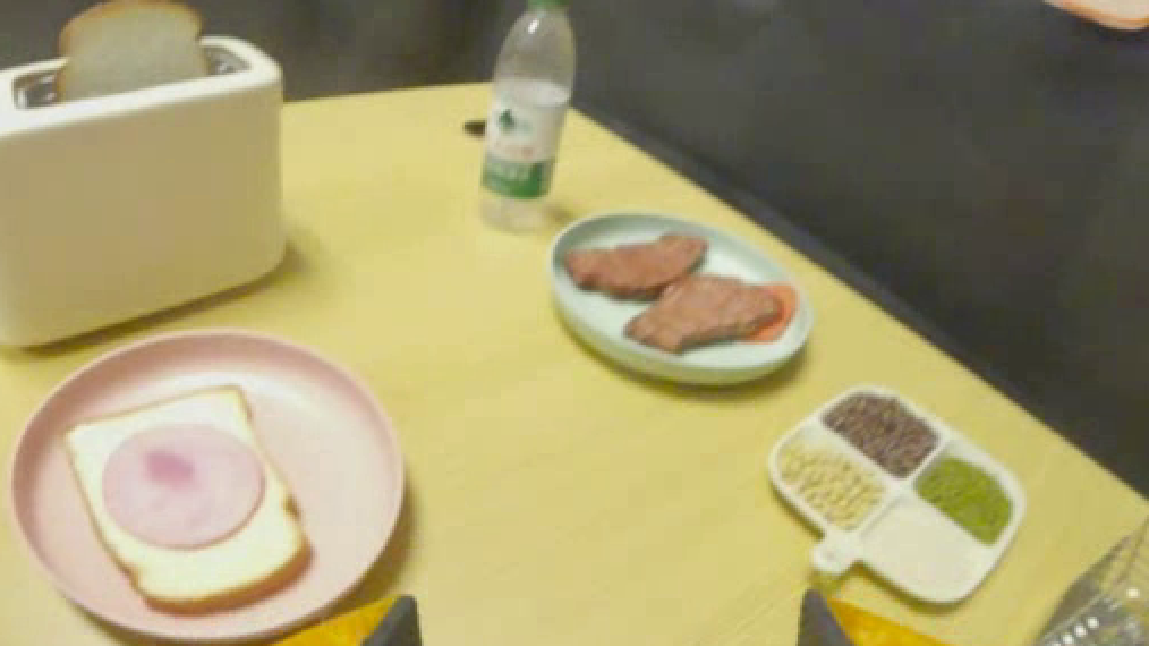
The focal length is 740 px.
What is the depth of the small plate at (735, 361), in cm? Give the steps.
Physical size ≈ 19.9 cm
Opposite edges: (551, 274), (811, 326)
Apparent size = sqrt((811 - 551)^2 + (326 - 274)^2) = 265 px
Distance = focal length * physical size / apparent size = 740 * 19.9 / 265 = 55.6 cm
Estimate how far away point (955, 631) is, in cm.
35.4
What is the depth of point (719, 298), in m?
0.545
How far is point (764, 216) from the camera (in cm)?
76.8
